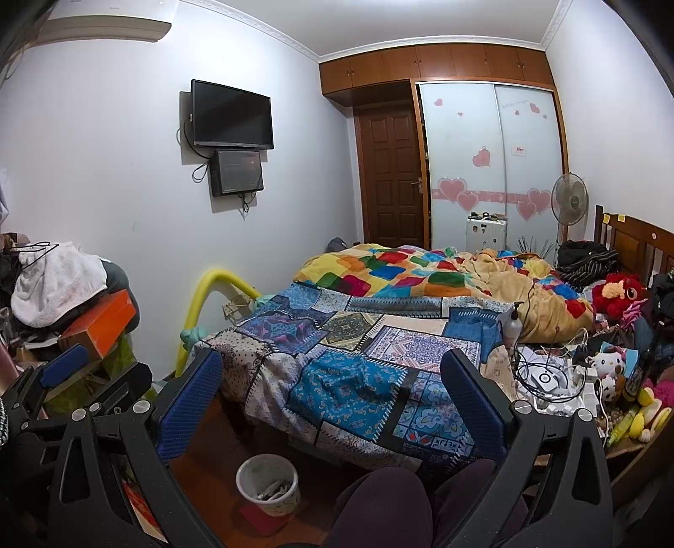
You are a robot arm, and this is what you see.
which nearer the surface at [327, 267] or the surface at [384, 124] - The surface at [327, 267].
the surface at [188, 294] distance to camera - 131 centimeters.
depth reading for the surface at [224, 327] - 156 centimeters.
